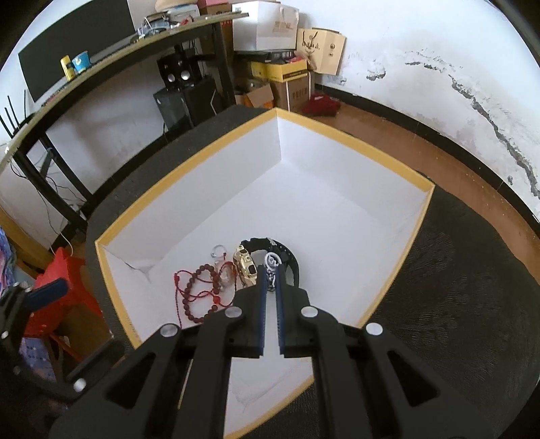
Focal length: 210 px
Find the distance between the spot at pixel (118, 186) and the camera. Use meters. Approximately 0.390 m.
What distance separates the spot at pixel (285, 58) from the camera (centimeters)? Approximately 94.3 cm.
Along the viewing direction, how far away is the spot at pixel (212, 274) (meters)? 0.243 m from the camera.
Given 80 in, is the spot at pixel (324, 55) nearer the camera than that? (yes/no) yes
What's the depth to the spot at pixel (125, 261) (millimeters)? 221 mm or so.
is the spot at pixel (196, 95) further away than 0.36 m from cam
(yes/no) yes
